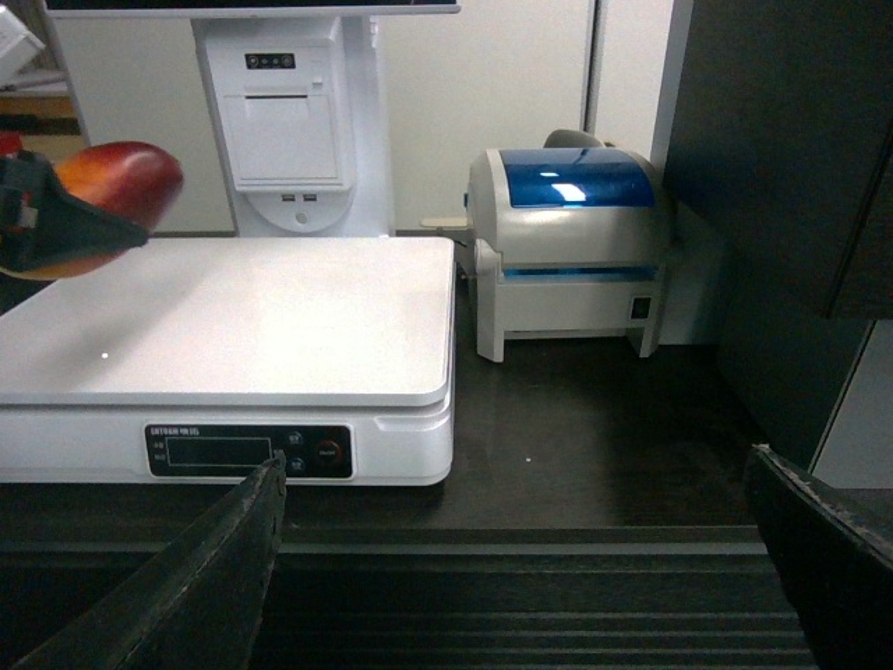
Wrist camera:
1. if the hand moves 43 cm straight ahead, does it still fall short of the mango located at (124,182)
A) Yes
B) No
B
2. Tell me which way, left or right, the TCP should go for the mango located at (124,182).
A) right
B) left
B
